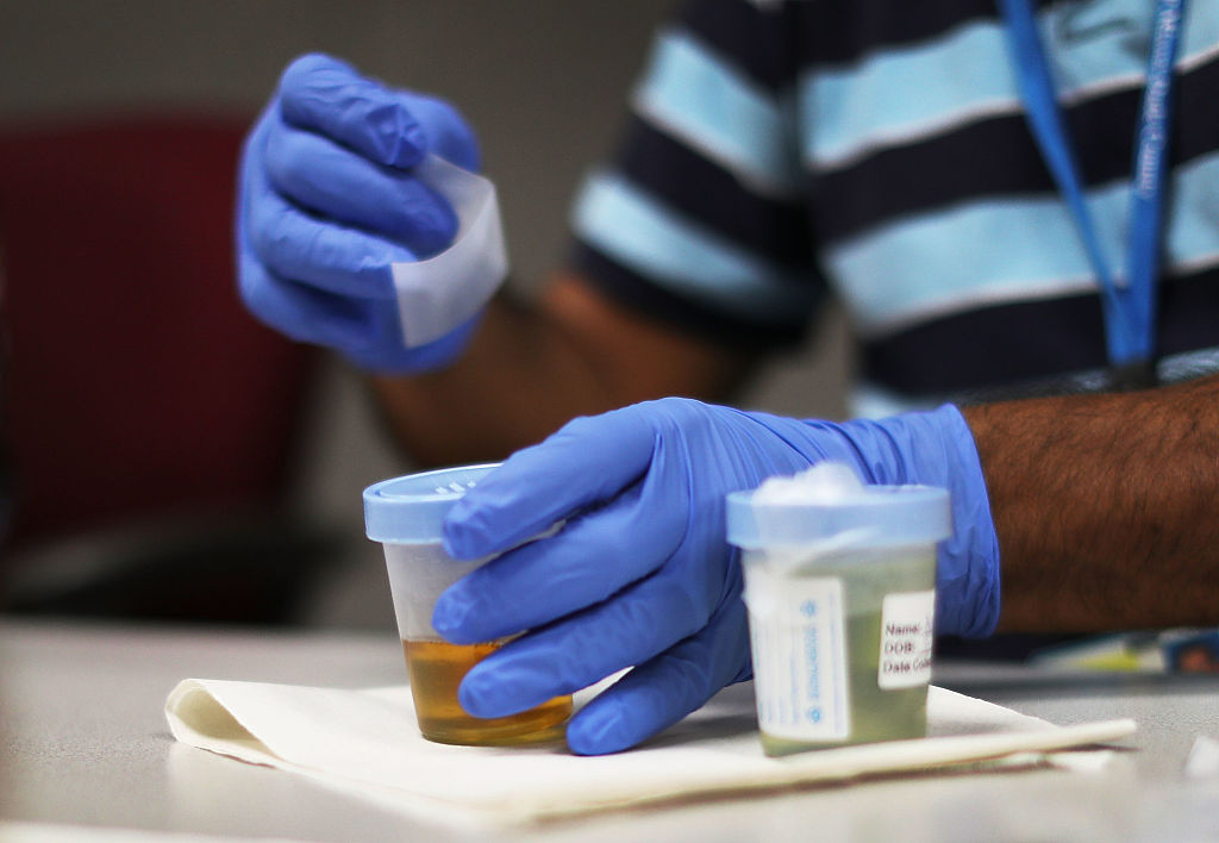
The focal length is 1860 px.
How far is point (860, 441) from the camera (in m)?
0.667
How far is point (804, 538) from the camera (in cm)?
54.7
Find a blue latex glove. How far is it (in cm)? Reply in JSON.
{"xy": [667, 555], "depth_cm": 60.6}
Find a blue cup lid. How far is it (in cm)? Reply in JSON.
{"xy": [844, 517], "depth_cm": 54.4}
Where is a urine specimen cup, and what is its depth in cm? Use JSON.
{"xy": [838, 606], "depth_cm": 54.9}
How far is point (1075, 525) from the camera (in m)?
0.695
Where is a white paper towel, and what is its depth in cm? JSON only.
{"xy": [554, 775], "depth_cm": 54.9}
